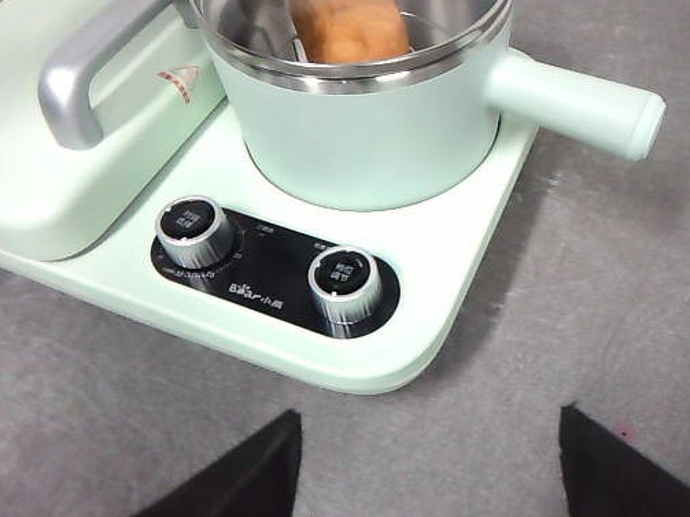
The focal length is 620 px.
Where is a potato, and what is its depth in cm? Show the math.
Pixel: (349, 15)
Edge pixels: (290, 8), (398, 8)
Size in the image = 398 - 290 = 108 px
Actual size ~ 5.7 cm
Distance = focal length * actual size / size in the image = 620 * 5.7 / 108 = 32.7 cm
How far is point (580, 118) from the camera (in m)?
0.29
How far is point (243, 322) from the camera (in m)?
0.30
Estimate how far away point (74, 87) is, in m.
0.30
